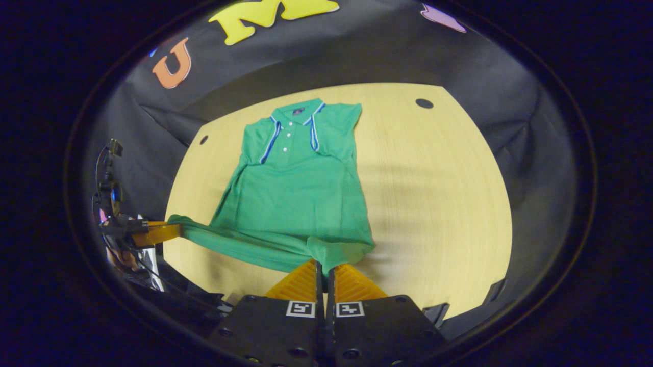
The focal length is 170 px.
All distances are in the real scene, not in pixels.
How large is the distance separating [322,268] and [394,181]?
0.749 feet

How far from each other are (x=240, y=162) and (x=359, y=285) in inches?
16.36

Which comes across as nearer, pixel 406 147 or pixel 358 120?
pixel 406 147

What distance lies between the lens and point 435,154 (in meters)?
0.285

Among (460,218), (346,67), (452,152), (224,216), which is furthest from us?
(346,67)

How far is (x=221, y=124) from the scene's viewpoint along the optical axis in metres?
0.564

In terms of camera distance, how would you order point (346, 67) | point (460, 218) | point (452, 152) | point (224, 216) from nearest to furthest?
point (460, 218)
point (452, 152)
point (224, 216)
point (346, 67)

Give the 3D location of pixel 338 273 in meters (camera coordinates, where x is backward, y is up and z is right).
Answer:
(-0.108, -0.074, 0.009)

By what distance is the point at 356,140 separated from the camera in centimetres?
34.8

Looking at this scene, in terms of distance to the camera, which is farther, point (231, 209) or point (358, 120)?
point (358, 120)

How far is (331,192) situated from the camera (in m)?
0.300

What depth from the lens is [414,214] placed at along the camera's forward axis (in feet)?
0.816

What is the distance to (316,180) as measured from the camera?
0.320m

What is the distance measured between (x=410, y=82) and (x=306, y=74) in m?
0.363

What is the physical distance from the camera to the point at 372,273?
0.733ft

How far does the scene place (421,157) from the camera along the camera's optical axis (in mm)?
292

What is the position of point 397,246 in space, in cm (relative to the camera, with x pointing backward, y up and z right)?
(-23.3, -11.0, 11.5)

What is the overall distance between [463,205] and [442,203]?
5.0 cm

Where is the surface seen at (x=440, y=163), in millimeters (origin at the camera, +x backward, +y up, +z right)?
(-275, 57, 232)

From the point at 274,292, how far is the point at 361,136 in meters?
0.359

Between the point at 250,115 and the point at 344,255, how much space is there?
620 millimetres

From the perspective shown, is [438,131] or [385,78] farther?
[385,78]

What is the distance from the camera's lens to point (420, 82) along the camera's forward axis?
0.391 metres
